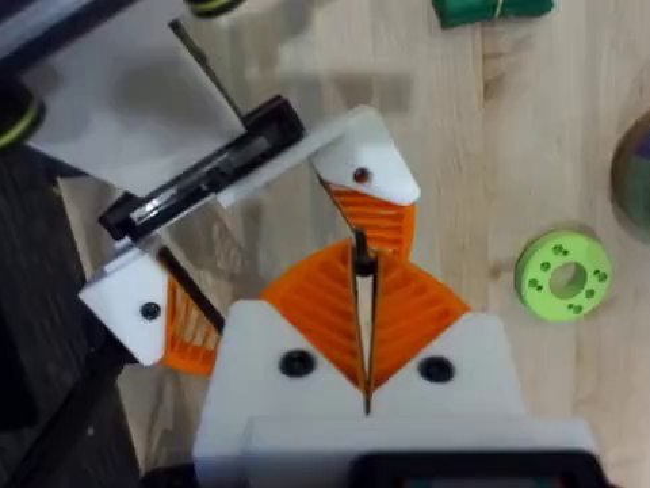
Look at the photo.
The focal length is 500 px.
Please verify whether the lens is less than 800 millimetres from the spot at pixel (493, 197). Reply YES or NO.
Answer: YES.
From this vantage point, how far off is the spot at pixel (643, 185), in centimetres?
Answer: 39.5 centimetres.
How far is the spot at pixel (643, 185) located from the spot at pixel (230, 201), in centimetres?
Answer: 35.0 centimetres.
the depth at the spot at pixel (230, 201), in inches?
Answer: 9.1 inches.
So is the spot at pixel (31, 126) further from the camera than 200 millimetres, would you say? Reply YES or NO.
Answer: NO.
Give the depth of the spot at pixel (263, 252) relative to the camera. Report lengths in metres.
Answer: 0.443 metres.
